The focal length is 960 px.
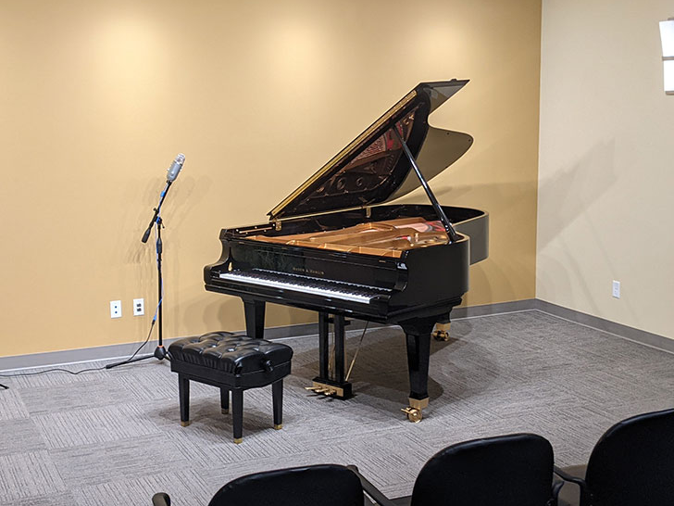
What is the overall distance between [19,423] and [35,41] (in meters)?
2.63

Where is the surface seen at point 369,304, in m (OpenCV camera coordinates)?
(0.19, 0.29, 5.48)

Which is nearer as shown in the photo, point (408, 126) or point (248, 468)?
point (248, 468)

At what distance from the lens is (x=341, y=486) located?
108 inches

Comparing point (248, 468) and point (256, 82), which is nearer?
point (248, 468)

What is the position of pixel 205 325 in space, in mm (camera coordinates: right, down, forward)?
(-1001, 553, 7367)

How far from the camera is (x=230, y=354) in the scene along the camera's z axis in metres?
5.32

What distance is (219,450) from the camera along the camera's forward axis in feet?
17.2

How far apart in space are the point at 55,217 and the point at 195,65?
4.94 feet

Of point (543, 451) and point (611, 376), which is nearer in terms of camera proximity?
point (543, 451)

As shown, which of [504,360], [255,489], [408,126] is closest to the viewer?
[255,489]

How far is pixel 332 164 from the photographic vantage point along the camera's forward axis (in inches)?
237

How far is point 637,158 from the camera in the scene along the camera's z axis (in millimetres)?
7330

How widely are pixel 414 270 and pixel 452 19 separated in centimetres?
319

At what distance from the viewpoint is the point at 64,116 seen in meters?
6.73

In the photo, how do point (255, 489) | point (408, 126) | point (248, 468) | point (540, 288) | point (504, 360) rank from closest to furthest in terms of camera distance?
1. point (255, 489)
2. point (248, 468)
3. point (408, 126)
4. point (504, 360)
5. point (540, 288)

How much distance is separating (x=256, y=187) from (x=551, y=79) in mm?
2734

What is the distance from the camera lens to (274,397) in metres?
5.48

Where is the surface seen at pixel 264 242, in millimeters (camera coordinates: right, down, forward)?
(-469, -70, 6208)

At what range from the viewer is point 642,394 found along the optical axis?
6202 millimetres

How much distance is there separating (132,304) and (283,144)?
1.68 meters

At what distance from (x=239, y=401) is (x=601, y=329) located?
3737 millimetres

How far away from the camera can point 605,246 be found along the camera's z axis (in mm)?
7765
